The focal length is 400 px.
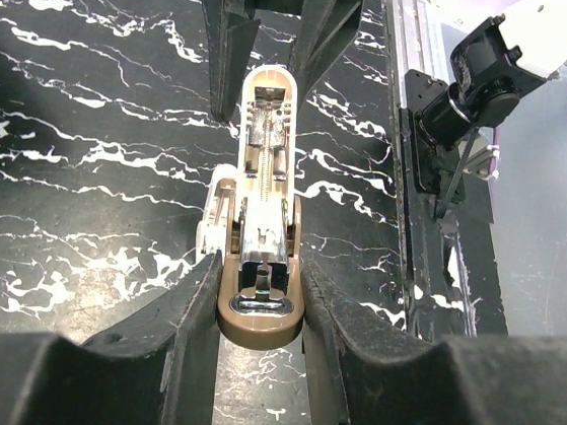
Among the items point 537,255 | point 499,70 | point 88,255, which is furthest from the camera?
point 537,255

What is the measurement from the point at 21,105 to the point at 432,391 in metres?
0.409

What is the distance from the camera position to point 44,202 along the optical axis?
314 mm

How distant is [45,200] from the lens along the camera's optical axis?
1.035ft

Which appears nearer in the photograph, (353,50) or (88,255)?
(88,255)

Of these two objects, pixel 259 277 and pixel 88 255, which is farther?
pixel 88 255

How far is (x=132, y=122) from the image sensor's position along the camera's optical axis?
37.6cm

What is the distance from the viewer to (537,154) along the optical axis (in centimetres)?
61.2

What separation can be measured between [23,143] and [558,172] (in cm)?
69.8

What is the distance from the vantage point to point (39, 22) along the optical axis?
1.255 feet

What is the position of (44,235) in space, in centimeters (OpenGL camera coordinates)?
(-18.9, -1.8, -30.4)

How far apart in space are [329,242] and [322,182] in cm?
7.0

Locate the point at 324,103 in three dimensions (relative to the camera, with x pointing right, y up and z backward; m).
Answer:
(0.048, 0.131, -0.484)

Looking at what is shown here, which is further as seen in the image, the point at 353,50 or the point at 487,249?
the point at 353,50

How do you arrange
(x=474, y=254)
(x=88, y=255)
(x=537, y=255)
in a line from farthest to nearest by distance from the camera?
(x=537, y=255), (x=474, y=254), (x=88, y=255)

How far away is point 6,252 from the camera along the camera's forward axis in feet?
0.949

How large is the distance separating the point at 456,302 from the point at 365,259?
0.384ft

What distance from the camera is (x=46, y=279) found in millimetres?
292

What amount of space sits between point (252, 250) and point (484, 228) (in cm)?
44.7

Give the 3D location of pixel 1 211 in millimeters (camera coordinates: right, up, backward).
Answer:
(-221, 1, -300)

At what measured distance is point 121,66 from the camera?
397 mm

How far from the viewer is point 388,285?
0.409 m

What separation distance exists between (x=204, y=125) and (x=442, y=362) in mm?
396
